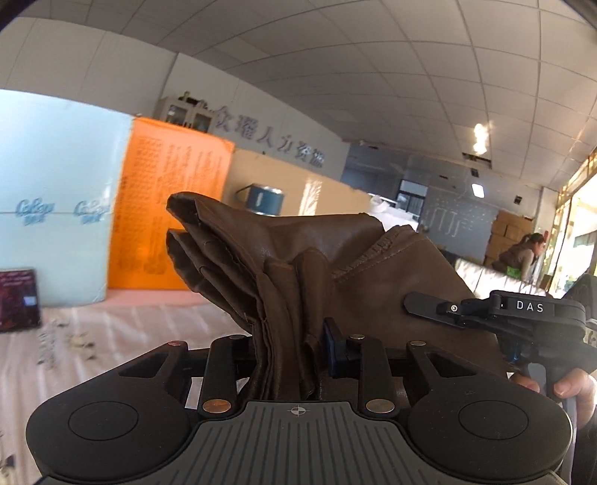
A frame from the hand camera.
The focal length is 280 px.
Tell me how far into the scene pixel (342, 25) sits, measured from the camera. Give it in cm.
175.9 centimeters.

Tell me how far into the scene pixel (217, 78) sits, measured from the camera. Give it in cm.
324.4 centimeters.

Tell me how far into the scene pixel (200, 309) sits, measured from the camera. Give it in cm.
39.3 centimeters.

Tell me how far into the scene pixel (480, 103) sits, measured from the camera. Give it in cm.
211.0 centimeters.

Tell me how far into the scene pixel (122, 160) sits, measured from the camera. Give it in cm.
28.9 centimeters.

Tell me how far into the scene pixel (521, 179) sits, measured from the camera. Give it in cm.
336.3 centimeters.

